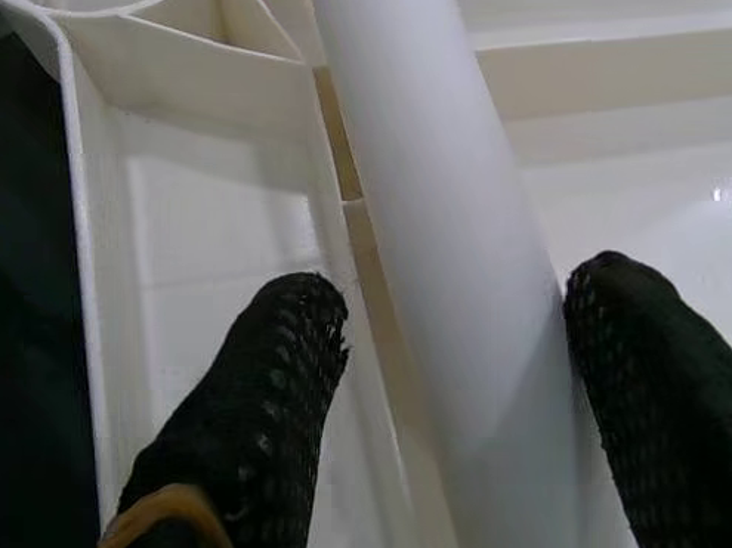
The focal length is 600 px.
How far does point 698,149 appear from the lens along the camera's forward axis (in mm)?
191

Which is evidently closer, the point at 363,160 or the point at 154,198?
the point at 363,160

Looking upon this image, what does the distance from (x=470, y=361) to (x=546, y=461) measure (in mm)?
18

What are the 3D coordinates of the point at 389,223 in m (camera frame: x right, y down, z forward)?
(0.004, -0.009, 0.102)

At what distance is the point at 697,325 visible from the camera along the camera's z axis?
7.0 centimetres

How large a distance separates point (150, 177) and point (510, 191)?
0.329ft

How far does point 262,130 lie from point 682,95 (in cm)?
13.9

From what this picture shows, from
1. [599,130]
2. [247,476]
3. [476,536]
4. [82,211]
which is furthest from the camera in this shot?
[599,130]

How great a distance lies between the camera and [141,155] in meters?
0.16

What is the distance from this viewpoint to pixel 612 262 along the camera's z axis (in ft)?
0.30

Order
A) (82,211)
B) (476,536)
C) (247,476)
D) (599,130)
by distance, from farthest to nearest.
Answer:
(599,130) > (82,211) > (476,536) > (247,476)

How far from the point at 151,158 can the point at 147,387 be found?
0.06 metres

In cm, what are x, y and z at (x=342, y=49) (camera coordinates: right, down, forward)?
(-0.4, -4.4, 11.6)

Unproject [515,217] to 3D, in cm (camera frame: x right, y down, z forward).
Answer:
(2.5, -0.9, 9.7)

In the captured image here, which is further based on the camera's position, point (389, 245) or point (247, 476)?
point (389, 245)

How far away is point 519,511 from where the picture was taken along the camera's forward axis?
8.2 cm

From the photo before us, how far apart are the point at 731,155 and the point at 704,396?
16.7 centimetres

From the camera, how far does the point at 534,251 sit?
0.317ft

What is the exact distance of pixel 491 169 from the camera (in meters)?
0.10

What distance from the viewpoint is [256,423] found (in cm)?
6.4

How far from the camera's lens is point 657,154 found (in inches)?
7.41

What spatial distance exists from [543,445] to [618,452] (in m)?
0.01
